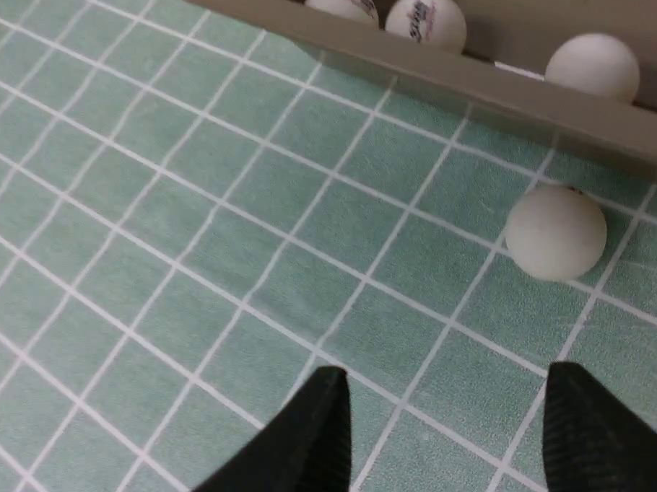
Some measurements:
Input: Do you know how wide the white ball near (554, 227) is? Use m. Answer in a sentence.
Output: To fit around the white ball near (554, 227), the fingers should spread 0.033 m.
